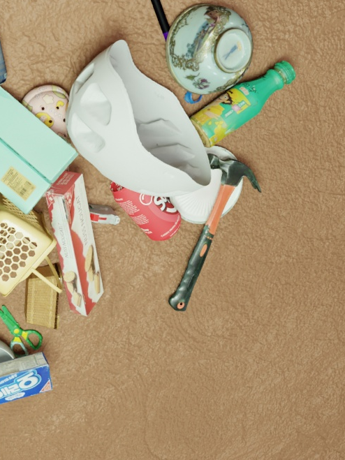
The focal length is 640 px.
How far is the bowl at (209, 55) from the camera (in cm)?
110.4
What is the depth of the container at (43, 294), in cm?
118.9
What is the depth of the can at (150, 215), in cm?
118.2
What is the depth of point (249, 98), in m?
1.14
